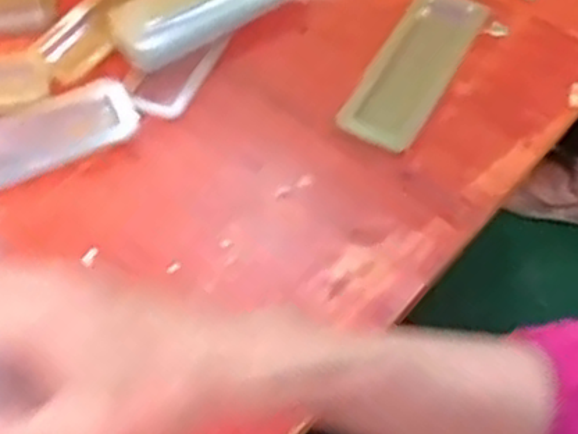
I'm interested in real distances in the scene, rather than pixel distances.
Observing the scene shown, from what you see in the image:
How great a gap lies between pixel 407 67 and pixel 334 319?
0.590 feet

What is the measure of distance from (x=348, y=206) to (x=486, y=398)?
0.18 metres

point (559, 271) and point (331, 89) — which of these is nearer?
point (331, 89)

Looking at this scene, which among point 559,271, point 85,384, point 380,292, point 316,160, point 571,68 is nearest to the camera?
point 85,384

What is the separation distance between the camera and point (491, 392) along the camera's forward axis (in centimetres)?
38.1

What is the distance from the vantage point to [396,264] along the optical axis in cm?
50.8

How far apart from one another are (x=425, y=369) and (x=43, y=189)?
0.27 m

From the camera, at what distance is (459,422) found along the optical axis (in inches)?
15.12

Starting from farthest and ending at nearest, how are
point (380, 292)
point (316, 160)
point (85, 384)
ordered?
point (316, 160) > point (380, 292) > point (85, 384)

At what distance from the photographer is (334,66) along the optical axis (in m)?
0.60

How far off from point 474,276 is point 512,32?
79.1 cm

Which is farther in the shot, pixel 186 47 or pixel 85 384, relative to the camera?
pixel 186 47

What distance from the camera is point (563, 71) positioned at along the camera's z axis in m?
0.60

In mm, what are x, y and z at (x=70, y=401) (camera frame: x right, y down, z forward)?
(-86, 73, 345)

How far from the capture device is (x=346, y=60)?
0.60m

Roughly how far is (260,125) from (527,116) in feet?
0.54

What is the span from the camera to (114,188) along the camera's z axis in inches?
21.09

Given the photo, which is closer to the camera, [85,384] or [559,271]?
[85,384]

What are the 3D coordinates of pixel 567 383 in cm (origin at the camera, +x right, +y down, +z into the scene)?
(11.1, 6.7, 38.4)

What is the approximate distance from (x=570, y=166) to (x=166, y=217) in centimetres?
90.3

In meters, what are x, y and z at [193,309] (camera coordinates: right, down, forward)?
(-0.052, 0.050, 0.489)

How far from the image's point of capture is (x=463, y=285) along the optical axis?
1372 millimetres

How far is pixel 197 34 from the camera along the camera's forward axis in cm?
57.9
